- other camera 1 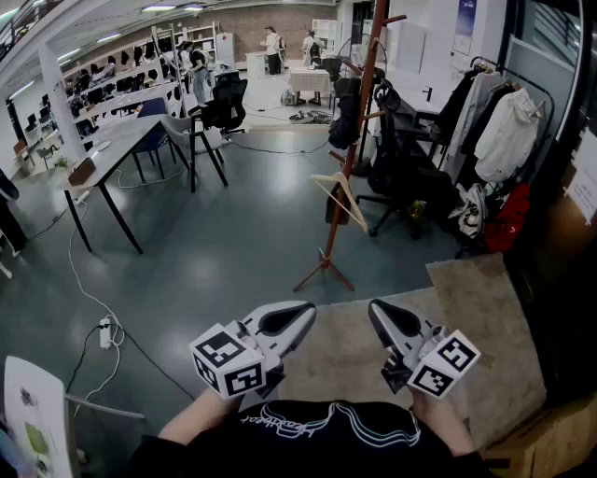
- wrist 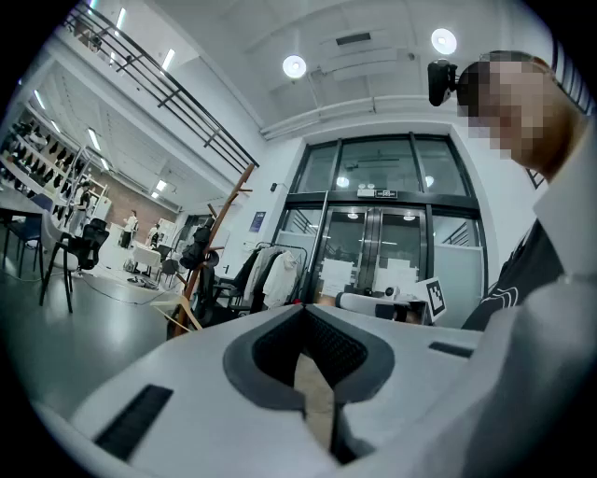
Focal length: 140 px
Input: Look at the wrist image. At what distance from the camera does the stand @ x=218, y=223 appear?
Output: 2.2 ft.
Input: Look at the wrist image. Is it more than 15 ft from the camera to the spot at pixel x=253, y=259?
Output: No.
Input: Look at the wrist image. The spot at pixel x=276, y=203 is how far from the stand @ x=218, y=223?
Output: 6.8 ft.
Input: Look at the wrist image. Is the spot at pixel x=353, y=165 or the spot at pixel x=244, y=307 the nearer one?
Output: The spot at pixel x=244, y=307.
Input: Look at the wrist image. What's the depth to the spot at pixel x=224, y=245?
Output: 9.4 ft.
